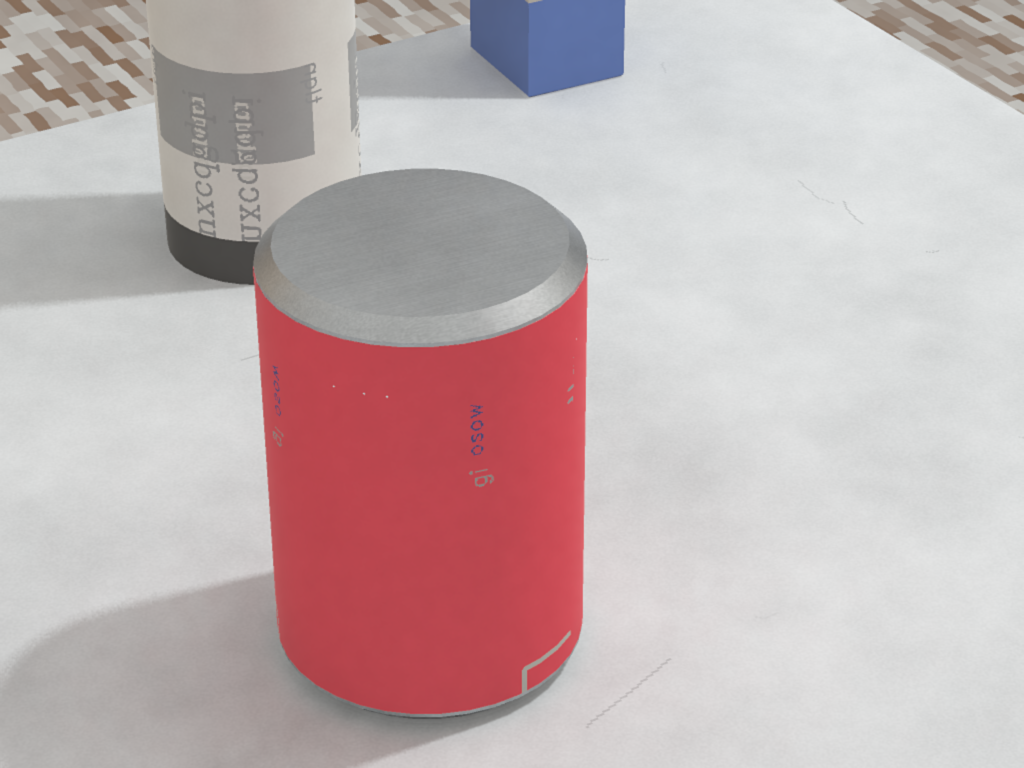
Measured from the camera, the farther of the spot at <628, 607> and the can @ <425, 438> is the spot at <628, 607>.
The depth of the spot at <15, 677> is 61.4 cm.
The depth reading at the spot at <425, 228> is 57.3 cm.
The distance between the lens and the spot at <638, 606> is 63.7 cm.
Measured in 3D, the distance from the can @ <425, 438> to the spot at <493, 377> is 2.0 cm.
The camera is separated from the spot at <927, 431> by 70.1 cm.
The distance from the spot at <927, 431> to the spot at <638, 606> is 11.2 cm.
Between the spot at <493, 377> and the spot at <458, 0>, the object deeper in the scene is the spot at <458, 0>.
